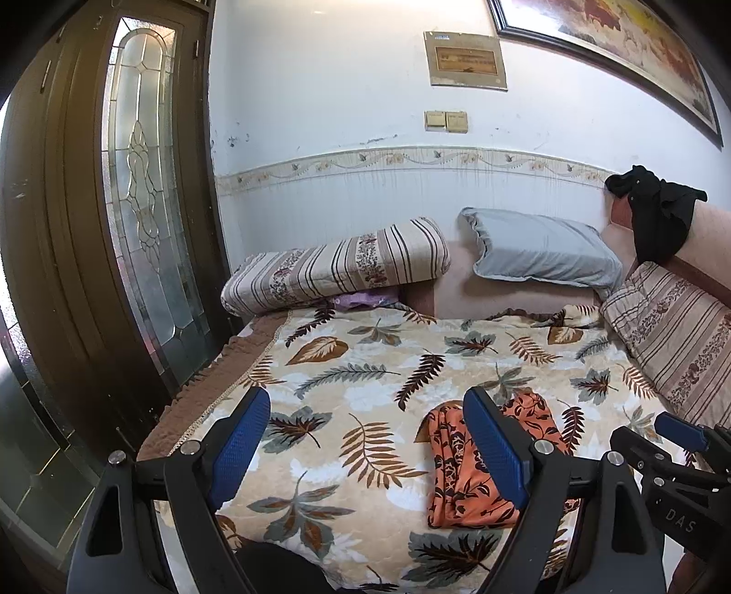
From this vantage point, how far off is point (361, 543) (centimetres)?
About 30.4cm.
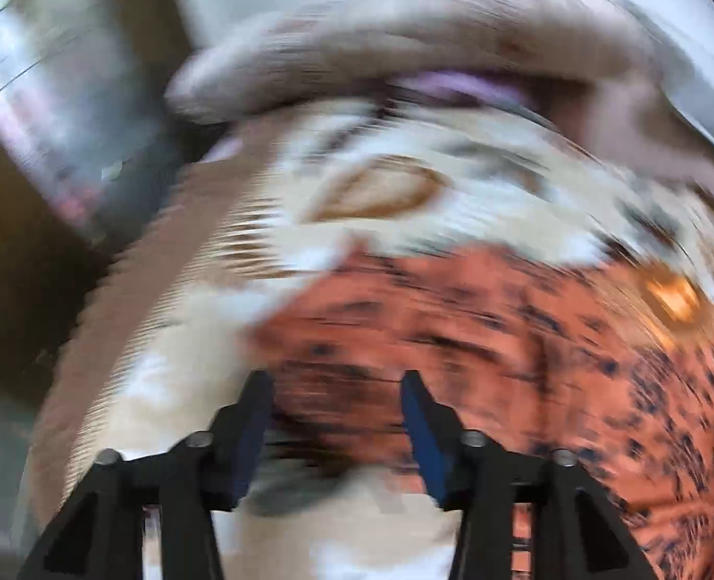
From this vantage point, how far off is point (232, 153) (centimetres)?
About 42.3cm.
